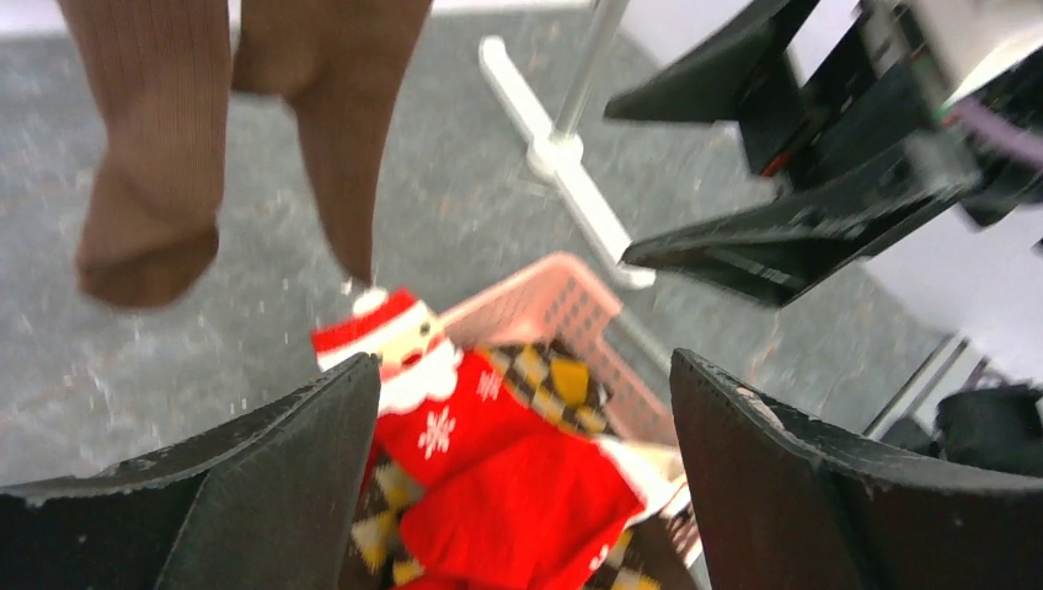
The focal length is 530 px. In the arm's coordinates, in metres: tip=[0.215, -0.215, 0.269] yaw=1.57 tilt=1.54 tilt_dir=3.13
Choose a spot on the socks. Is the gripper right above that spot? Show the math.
Socks: at (154, 184)
Going straight down, the gripper lands at: (431, 515)
Error right in the image ≈ -0.137 m
Error up in the image ≈ 0.088 m
Image right, in the arm's axes = (cos(yaw), sin(yaw)) = (cos(1.57), sin(1.57)) = (0.001, 1.000)
Image up, in the arm's axes = (-sin(yaw), cos(yaw)) = (-1.000, 0.001)
Move = error right × image right + error up × image up = -0.137 × (0.001, 1.000) + 0.088 × (-1.000, 0.001) = (-0.088, -0.137) m
New position = tip + move = (0.215, -0.215) + (-0.088, -0.137) = (0.127, -0.352) m
Length of the move = √((-0.088)² + (-0.137)²) = 0.163 m
Lined up (within 0.02 m)? 0.163 ≥ 0.02, so no
